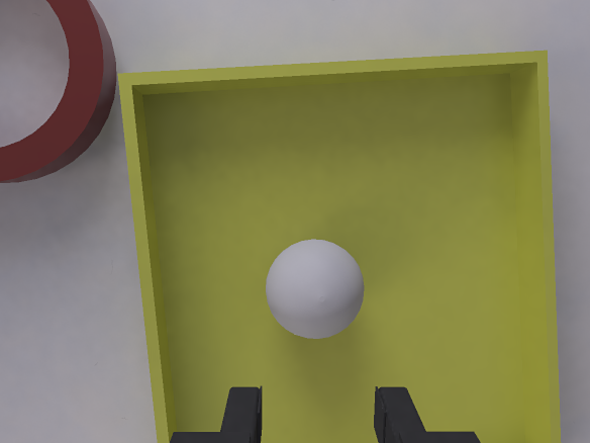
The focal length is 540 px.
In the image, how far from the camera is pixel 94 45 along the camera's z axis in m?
0.23

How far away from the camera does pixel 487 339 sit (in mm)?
278

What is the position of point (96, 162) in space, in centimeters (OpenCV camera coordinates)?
(-9.4, -2.8, 25.6)

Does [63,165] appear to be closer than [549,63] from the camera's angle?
Yes

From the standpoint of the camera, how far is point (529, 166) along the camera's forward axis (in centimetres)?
25.8

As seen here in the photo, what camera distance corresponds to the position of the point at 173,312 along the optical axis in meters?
0.26

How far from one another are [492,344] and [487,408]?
0.03 metres

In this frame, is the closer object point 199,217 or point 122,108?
point 122,108

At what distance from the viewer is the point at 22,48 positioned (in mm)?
249

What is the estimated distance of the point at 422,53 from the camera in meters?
0.27

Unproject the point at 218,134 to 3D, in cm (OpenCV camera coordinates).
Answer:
(-3.6, -4.2, 25.7)

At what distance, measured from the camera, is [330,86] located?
10.27 inches

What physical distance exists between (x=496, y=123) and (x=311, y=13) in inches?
4.22

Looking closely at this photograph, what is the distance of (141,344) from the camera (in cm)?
26.4

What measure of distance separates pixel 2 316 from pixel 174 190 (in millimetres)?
100

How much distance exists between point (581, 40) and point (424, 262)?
140 mm

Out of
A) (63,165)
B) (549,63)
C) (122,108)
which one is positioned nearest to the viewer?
(122,108)
